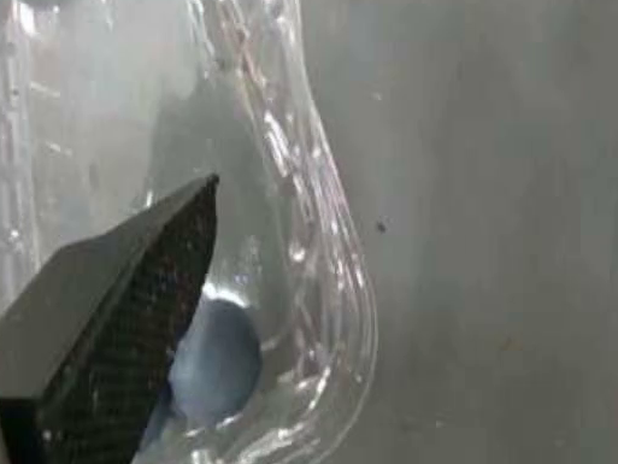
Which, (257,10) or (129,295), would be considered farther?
(257,10)

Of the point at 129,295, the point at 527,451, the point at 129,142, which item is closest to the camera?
the point at 129,295

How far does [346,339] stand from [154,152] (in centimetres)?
6.4

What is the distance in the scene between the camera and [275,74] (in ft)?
0.53

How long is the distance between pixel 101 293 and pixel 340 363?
0.07 metres

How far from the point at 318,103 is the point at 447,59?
0.04 m

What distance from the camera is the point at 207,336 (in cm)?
14.1

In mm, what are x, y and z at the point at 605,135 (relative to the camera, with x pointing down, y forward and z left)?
(-19, 146, -80)

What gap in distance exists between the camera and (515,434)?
0.446 ft

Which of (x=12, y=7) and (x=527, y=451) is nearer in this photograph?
(x=527, y=451)

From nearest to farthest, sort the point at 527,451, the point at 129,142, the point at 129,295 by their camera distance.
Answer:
the point at 129,295 → the point at 527,451 → the point at 129,142

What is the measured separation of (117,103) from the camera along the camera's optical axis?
16.7cm

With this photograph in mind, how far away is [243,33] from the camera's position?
0.17 m

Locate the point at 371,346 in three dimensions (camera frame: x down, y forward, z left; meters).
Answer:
(0.021, 0.145, -0.016)

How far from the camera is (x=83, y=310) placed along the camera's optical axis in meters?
0.08

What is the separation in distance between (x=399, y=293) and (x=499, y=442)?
0.04 meters

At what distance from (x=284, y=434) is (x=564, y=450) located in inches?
2.62

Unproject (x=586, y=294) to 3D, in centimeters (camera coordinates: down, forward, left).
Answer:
(1.2, 13.9, -7.0)

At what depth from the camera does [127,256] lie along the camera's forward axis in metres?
0.09

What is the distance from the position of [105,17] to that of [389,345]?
0.11m

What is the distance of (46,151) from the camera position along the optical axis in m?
0.17

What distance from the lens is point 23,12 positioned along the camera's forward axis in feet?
0.58
